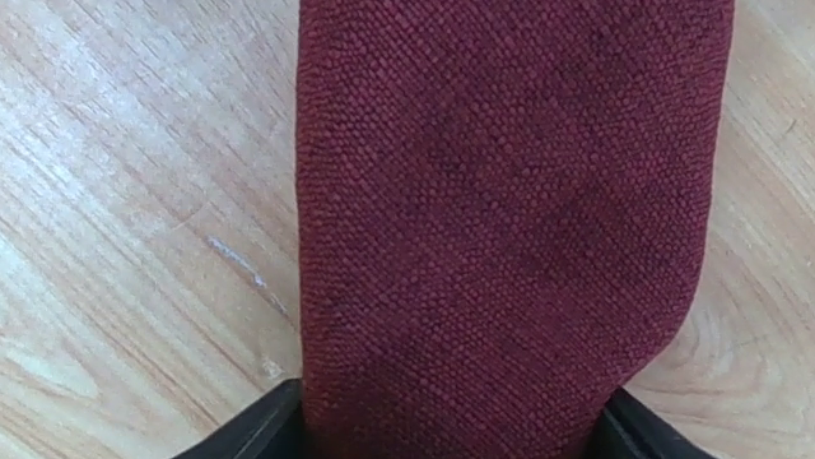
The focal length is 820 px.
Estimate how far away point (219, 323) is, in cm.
14.8
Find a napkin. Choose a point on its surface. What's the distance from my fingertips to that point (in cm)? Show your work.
Where the fingertips would meet: pixel (447, 403), depth: about 14.9 cm
Napkin: pixel (507, 139), depth: about 11.4 cm
Forward = object depth - fingertip depth = 11.4 - 14.9 = -3.5 cm
Right of the fingertips: about 0.8 cm
Down from the fingertips: about -4.1 cm
Total distance = sqrt(forward^2 + right^2 + down^2) = sqrt((-3.5)^2 + 0.8^2 + (-4.1)^2) = 5.4 cm
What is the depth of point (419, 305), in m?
0.116
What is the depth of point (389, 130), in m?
0.111
